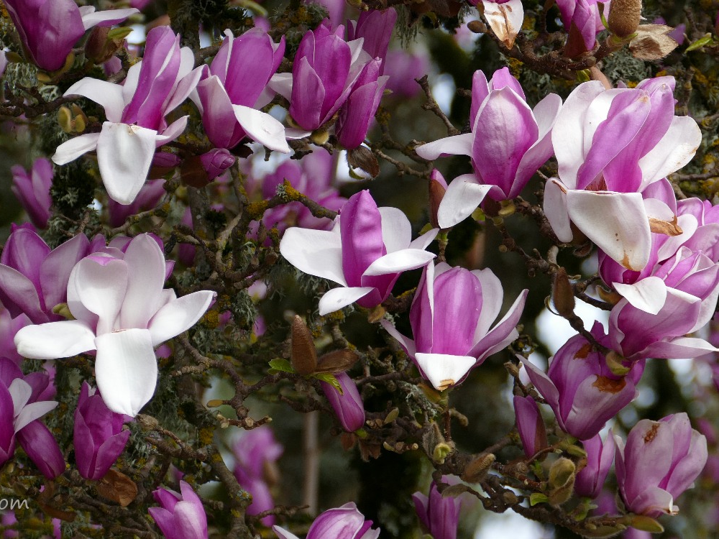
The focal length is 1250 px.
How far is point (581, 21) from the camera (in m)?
0.925
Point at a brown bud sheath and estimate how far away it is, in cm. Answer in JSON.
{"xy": [302, 348], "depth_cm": 90.2}
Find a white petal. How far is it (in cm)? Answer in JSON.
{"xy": [126, 369], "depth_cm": 78.6}
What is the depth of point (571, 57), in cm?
94.5
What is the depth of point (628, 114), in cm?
81.9
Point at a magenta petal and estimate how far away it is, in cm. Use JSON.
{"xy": [502, 137], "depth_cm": 85.0}
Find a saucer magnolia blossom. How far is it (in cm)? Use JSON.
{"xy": [118, 322], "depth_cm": 83.3}
